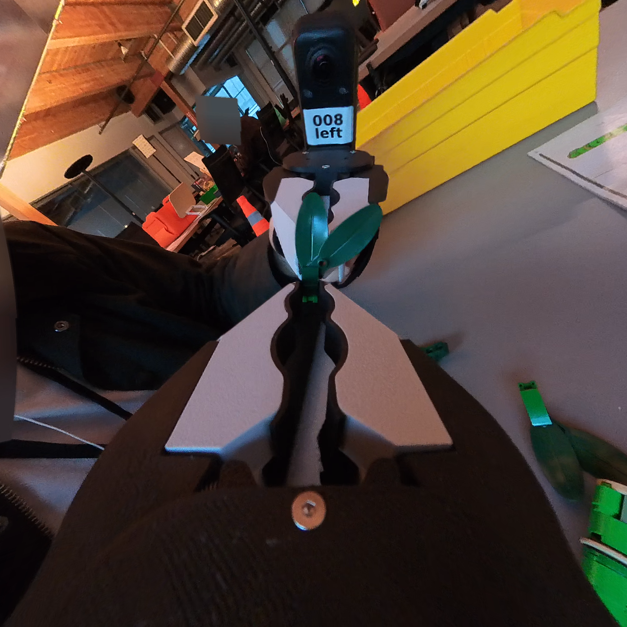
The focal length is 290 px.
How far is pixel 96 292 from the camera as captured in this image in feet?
1.06

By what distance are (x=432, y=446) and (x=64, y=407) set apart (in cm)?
34.6

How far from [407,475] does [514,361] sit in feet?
0.53

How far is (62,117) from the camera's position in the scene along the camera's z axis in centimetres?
473.0

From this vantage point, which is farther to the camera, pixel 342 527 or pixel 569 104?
pixel 569 104

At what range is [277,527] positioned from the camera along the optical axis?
0.159 ft

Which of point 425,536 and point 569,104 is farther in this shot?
point 569,104

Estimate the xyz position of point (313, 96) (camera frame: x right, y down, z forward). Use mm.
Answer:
(0, -162, 214)

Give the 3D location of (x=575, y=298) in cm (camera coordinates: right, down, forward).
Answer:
(16.5, -0.9, 18.3)

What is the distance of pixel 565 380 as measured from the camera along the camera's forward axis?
0.16 meters

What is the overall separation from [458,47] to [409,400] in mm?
561

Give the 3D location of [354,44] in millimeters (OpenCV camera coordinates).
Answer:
(27, -175, 186)

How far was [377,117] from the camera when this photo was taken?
0.49 meters

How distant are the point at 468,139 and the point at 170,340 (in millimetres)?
431

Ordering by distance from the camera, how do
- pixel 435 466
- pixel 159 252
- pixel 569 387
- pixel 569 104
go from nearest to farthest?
1. pixel 435 466
2. pixel 569 387
3. pixel 569 104
4. pixel 159 252

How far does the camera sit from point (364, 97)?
3057mm

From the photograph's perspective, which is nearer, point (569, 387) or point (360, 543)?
point (360, 543)

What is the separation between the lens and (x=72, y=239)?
34.4cm

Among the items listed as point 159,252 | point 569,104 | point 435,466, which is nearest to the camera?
point 435,466

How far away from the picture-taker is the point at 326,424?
9.41 inches

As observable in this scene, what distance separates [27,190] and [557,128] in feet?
20.80

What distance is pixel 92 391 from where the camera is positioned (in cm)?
29.8

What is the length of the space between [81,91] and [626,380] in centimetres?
673.3
